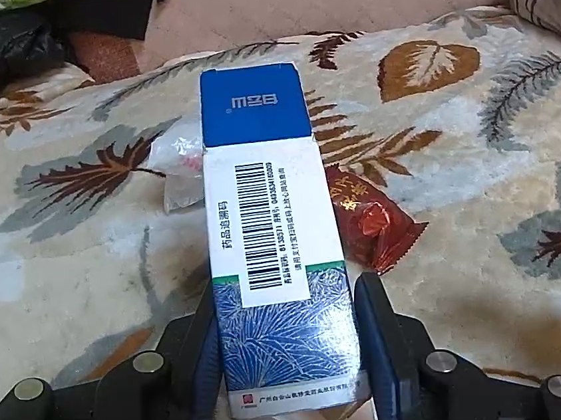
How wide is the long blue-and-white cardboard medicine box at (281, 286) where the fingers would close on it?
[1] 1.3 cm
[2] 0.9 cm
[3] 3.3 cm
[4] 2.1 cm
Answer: [3] 3.3 cm
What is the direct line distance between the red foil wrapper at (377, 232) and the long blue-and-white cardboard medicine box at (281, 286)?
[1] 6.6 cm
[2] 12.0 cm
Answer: [2] 12.0 cm
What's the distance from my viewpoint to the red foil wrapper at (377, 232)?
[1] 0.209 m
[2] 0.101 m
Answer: [1] 0.209 m
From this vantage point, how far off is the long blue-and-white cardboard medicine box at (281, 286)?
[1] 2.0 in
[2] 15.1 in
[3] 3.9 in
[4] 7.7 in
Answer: [3] 3.9 in
